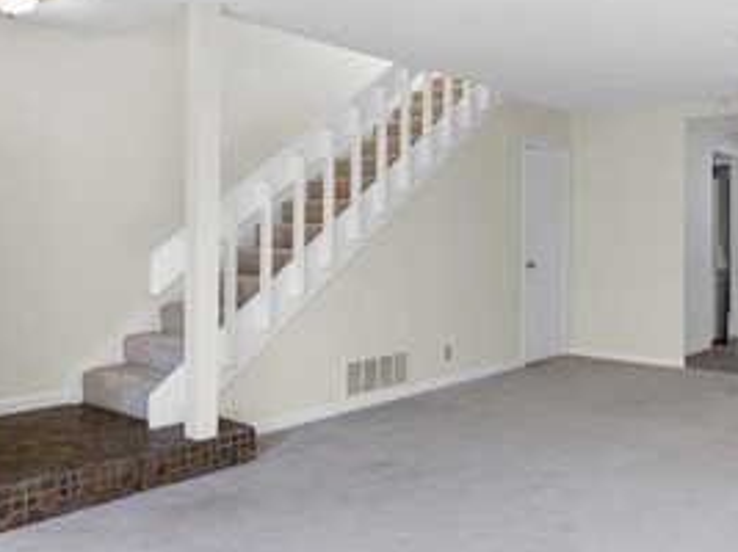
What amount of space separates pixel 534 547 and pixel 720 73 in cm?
391

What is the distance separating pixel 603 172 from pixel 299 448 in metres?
4.15

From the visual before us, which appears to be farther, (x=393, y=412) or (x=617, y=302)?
(x=617, y=302)

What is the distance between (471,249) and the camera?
6.32 metres

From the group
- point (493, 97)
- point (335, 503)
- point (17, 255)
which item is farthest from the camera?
point (493, 97)

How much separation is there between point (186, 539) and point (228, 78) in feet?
12.4

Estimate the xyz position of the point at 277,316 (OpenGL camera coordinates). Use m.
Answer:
(-0.53, -0.24, -4.98)

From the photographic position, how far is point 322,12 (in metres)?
4.23

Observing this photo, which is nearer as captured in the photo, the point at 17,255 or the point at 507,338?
the point at 17,255

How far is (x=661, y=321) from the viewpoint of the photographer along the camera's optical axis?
667 cm

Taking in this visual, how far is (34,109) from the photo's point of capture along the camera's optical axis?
5.04 m

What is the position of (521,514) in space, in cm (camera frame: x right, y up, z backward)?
(70, -106, -336)

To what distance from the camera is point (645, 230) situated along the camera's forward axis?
22.2ft

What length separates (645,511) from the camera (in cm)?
329

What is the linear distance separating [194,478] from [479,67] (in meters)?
3.33

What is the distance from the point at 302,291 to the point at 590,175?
349 cm

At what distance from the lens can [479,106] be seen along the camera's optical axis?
632 cm

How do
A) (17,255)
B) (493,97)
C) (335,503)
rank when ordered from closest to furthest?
(335,503) → (17,255) → (493,97)

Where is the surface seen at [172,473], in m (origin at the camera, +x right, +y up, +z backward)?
(-0.93, -0.97, -4.07)

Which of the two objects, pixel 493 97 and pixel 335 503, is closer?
pixel 335 503

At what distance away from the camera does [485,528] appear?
10.6 ft

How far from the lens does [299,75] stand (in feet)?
21.6

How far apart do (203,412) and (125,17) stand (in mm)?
2326
